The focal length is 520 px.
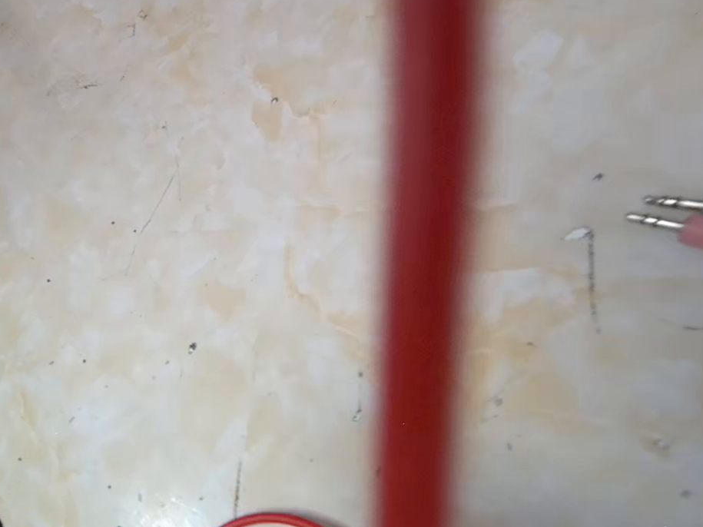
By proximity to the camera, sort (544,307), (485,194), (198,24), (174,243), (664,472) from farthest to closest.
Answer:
(198,24) > (174,243) > (485,194) > (544,307) > (664,472)

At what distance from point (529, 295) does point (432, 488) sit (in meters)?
0.069

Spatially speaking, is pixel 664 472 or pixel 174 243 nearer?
pixel 664 472

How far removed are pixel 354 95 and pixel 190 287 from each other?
11.2 centimetres

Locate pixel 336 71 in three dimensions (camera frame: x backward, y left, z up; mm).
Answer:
(-265, 10, 86)

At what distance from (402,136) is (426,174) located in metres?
0.021

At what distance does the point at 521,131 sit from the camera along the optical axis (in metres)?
0.227

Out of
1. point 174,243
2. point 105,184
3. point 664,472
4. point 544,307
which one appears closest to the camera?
point 664,472

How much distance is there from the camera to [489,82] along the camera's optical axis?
0.790 feet

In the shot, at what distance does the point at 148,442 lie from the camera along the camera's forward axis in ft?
0.656

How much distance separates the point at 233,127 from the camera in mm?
266

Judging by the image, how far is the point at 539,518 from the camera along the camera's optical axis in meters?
0.168

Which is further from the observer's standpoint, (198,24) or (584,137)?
(198,24)

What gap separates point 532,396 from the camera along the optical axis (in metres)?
0.184

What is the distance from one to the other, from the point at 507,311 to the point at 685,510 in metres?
0.066

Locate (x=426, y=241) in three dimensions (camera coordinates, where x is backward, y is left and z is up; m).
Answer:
(-0.215, -0.025, 0.007)

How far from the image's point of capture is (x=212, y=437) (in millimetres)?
196

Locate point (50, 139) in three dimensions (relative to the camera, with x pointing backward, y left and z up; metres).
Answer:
(-0.305, 0.195, 0.079)

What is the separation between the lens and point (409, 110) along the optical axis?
244mm

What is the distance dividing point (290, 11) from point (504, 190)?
15.4 centimetres

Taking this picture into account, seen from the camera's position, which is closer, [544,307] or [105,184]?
[544,307]

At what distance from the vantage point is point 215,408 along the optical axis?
201 millimetres

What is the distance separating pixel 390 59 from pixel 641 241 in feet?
0.406
